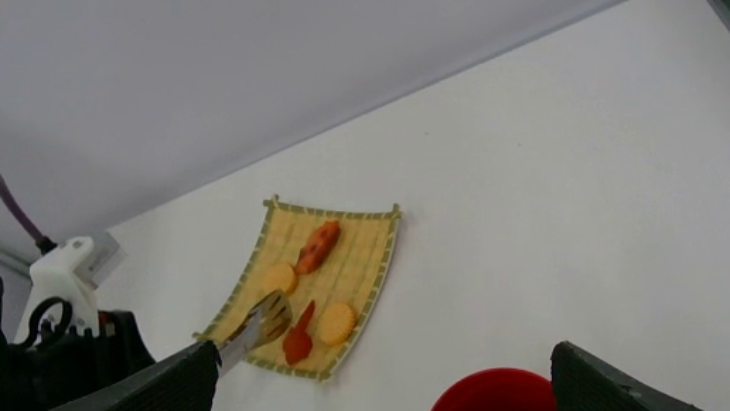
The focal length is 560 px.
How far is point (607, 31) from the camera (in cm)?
66.0
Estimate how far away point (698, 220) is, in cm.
49.4
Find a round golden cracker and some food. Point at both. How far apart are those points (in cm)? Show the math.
Round golden cracker: at (282, 278), depth ≈ 67.2 cm
Food: at (323, 240), depth ≈ 66.0 cm
Gap across the image ≈ 6.9 cm
Depth gap = 67.2 - 66.0 = 1.2 cm
Total distance = √(gap across the image² + depth gap²) = √(6.9² + 1.2²) = 7.0 cm
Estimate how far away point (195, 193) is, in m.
0.878
